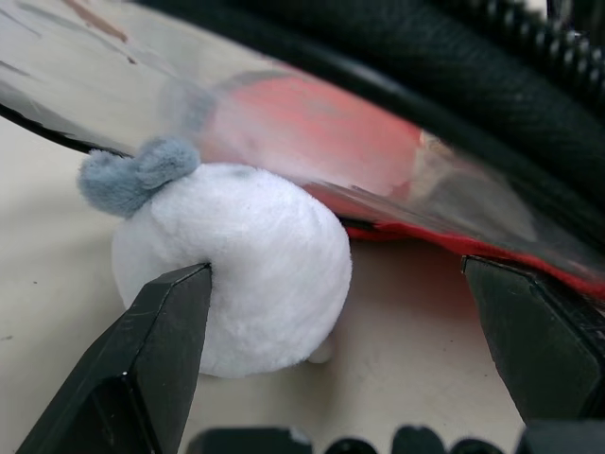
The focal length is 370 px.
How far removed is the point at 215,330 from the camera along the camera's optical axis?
10.5 centimetres

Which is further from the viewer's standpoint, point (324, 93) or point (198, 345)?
point (198, 345)

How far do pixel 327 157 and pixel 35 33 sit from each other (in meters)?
0.069

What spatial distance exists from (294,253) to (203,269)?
2.5cm

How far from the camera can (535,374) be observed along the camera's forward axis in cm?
7.2

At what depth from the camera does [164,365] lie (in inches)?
2.65

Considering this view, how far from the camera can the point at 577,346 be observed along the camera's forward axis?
61mm

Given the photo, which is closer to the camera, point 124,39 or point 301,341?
point 124,39

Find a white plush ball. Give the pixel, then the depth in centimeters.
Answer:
(241, 266), 9.7 centimeters

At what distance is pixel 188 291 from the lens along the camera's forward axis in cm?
8.2

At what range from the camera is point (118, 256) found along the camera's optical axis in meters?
0.114

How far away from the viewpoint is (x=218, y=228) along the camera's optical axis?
0.095 m

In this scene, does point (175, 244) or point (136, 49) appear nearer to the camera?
point (136, 49)

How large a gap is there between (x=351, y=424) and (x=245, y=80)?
124 millimetres

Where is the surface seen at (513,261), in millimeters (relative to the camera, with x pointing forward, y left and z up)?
(82, -48, -7)

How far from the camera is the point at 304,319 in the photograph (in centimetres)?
11.0

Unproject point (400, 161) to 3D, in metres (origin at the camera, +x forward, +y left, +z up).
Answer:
(0.077, -0.021, 0.015)

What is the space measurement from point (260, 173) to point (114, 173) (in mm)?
40
